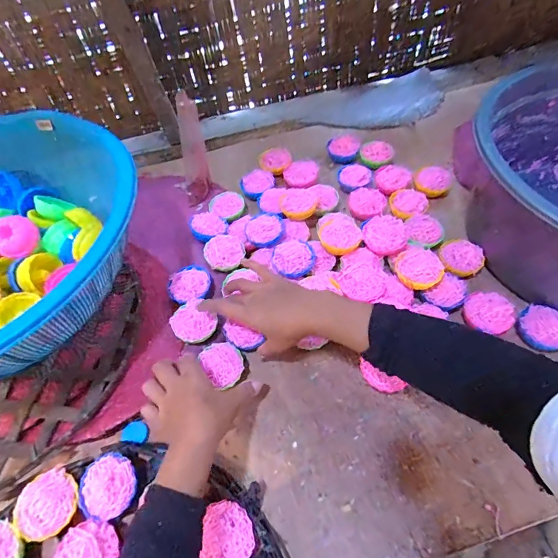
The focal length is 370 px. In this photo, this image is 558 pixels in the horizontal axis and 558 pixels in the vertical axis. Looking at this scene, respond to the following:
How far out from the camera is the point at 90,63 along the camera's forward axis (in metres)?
0.735

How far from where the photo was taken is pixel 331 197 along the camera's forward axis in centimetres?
61.1

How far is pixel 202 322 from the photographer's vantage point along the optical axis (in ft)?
1.611

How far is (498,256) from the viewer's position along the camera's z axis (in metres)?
0.560

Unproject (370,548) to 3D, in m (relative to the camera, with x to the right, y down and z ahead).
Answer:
(0.091, 0.269, 0.369)

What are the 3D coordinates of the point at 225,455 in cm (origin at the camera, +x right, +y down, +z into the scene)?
(-6.3, 20.6, 43.2)

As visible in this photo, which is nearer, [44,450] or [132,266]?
[44,450]

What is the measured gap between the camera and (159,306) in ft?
1.733

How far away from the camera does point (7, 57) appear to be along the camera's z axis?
0.678m

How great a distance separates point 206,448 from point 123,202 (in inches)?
10.91

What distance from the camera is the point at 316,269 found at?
0.540m

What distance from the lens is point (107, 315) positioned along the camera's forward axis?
521 mm

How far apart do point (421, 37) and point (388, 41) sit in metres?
0.078

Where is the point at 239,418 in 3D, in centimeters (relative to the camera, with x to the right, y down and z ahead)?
(-4.9, 17.0, 45.2)

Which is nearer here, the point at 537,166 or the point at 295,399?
the point at 295,399

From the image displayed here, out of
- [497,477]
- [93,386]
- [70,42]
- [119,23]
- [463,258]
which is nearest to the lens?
[497,477]

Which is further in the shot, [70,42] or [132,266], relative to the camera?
[70,42]

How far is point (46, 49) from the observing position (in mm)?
692

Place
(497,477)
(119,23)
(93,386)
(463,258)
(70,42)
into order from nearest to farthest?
(497,477)
(93,386)
(463,258)
(119,23)
(70,42)

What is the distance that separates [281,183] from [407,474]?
19.40 inches

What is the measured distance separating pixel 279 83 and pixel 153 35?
10.96 inches

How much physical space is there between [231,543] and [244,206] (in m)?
0.477

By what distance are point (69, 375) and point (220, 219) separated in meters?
0.309
